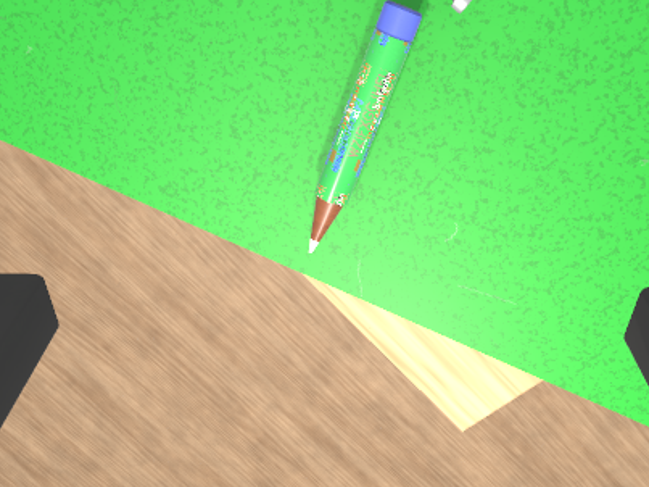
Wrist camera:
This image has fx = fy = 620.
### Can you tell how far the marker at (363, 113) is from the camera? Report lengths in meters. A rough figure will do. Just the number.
0.28

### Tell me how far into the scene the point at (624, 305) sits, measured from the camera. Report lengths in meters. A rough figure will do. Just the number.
0.31

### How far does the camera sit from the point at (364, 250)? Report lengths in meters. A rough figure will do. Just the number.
0.32

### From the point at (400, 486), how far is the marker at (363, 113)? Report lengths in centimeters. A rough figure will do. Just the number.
107

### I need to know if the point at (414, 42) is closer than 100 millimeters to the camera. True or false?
false

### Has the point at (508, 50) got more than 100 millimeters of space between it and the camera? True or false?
true

